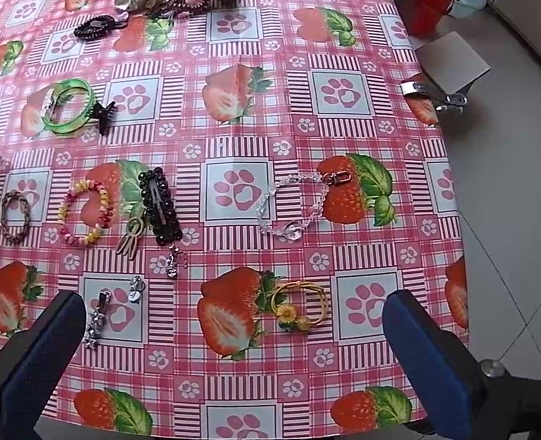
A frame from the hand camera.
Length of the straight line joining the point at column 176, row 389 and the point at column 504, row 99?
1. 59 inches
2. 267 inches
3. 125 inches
1.
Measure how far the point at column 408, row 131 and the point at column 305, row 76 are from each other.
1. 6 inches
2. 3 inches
1.
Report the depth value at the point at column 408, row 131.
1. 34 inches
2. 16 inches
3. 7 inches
2.
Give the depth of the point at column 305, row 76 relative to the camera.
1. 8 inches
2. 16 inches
2.
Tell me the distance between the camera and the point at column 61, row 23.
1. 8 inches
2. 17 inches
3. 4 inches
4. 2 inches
2.
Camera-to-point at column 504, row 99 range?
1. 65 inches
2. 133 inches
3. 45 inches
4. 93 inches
3.
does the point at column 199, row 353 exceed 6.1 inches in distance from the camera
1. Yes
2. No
1.
